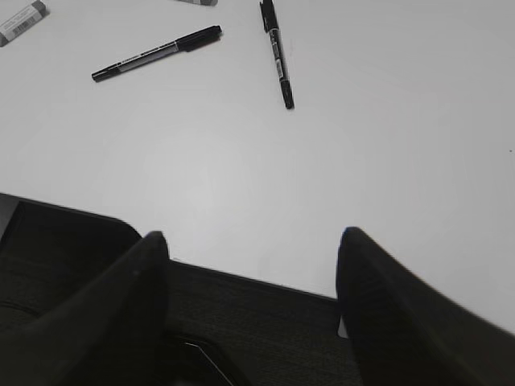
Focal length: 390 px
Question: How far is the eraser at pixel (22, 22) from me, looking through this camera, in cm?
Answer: Depth: 42 centimetres.

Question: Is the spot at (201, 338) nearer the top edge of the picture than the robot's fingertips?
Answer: No.

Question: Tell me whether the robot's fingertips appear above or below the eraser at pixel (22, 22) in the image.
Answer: The robot's fingertips appear below the eraser at pixel (22, 22) in the image.

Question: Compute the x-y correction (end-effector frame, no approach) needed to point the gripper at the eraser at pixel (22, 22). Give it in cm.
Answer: Go 24 centimetres left and 5 centimetres up.

